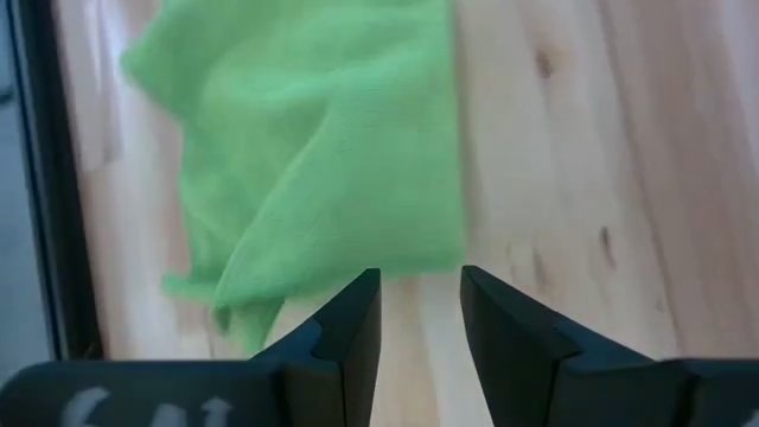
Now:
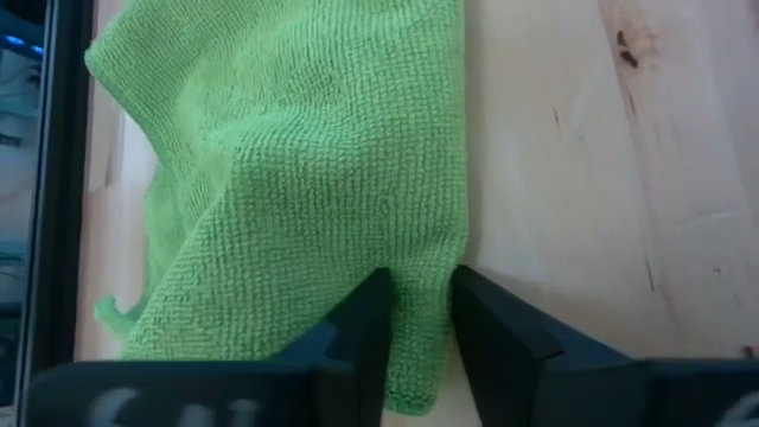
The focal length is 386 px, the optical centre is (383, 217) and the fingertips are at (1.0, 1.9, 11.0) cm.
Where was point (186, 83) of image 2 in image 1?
[218, 74]
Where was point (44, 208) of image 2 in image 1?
[45, 186]
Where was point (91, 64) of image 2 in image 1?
[131, 71]
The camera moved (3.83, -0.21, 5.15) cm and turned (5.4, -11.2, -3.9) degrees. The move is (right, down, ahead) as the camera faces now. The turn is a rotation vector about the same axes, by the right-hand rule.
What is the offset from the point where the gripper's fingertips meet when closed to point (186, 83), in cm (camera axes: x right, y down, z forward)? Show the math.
Same point in image 1: (218, 74)
Lens distortion: small
With the camera's turn undone = (218, 74) rotated by (-5.4, 11.2, 3.9) degrees = (313, 114)
Parallax in x = 313 − 186 = 127 px
Pixels from centre = 313 − 383 = -70 px
Depth = (focal length × move right − pixels from centre × move ahead) ÷ parallax = (386 × 3.83 − (-70) × 5.15) ÷ 127 = (1478.38 − (-360.5)) ÷ 127 = 1838.88 ÷ 127 = 14.5 cm
Right of the camera = (x − centre x) × depth ÷ focal length = (186 − 383) × 14.5 ÷ 386 = -7.4 cm
Down from the camera = (y − centre y) × depth ÷ focal length = (83 − 217) × 14.5 ÷ 386 = -5.0 cm
From the fingertips = (right, down, depth) − fingertips = (-7.4, -5.0, 14.5) − (1.0, 1.9, 11.0) = (-8.4, -6.9, 3.5) cm
Between the fingers? no
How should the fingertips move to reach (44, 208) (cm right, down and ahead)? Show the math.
Same point in image 1: (45, 186)
Lens distortion: small
With the camera's turn undone = (45, 186) rotated by (-5.4, 11.2, 3.9) degrees = (163, 207)
Parallax in x = 163 − 44 = 119 px
Pixels from centre = 163 − 383 = -220 px
Depth = (focal length × move right − pixels from centre × move ahead) ÷ parallax = (386 × 3.83 − (-220) × 5.15) ÷ 119 = (1478.38 − (-1133)) ÷ 119 = 2611.38 ÷ 119 = 21.9 cm
Right of the camera ≈ -19.5 cm
Down from the camera ≈ -0.5 cm
From the fingertips = (right, down, depth) − fingertips = (-19.5, -0.5, 21.9) − (1.0, 1.9, 11.0) = (-20.5, -2.4, 10.9) cm
Between the fingers? no
